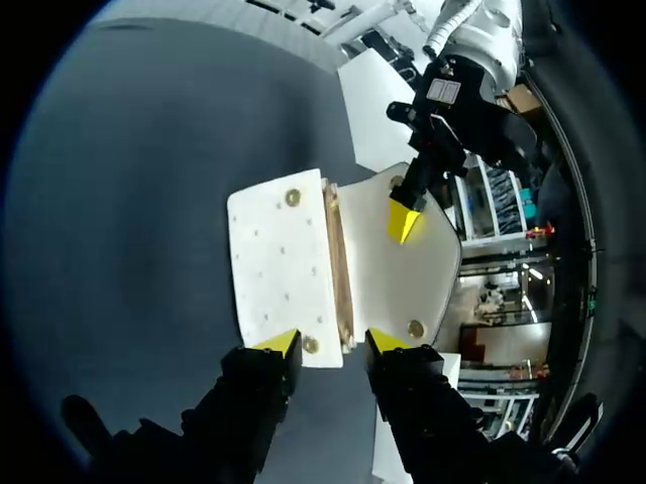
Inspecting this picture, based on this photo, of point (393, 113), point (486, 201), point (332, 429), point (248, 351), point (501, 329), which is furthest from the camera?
point (501, 329)

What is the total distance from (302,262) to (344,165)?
0.315m

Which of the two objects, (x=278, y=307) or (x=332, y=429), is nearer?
(x=278, y=307)

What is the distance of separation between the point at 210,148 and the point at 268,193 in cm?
12.6

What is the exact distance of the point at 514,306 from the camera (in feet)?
8.674

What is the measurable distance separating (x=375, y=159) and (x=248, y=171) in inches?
12.45

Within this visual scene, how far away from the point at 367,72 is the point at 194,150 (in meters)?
0.486

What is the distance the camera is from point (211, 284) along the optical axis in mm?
223

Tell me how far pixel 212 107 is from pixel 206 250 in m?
0.220

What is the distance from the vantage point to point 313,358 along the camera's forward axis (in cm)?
19.1

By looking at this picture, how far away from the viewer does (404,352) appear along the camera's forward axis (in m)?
0.082

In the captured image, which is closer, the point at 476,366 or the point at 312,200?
the point at 312,200

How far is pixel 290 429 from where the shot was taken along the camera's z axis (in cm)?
25.4

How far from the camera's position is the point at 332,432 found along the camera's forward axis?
0.313 meters

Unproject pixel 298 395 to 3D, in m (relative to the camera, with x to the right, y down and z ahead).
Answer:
(-0.057, 0.233, 0.281)

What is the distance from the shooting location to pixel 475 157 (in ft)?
6.881

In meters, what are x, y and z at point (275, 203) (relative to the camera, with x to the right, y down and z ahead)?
(-0.062, -0.049, 0.216)

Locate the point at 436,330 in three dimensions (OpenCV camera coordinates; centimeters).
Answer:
(9.8, 7.6, 17.7)

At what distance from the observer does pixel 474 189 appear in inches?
84.58

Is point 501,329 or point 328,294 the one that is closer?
point 328,294

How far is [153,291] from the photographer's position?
0.553ft

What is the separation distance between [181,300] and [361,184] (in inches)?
9.75

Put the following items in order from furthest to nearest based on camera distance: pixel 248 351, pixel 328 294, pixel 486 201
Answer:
pixel 486 201, pixel 328 294, pixel 248 351
